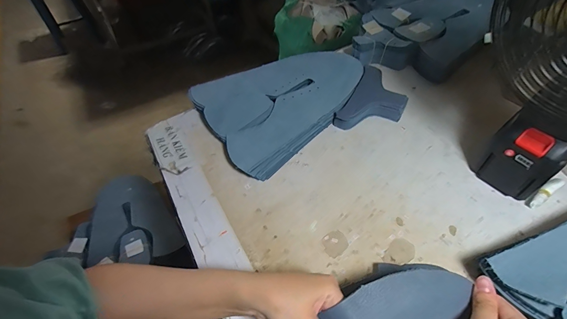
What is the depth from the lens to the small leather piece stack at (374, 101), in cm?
51.6
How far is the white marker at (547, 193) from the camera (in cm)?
40.3
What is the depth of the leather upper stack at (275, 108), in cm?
52.4
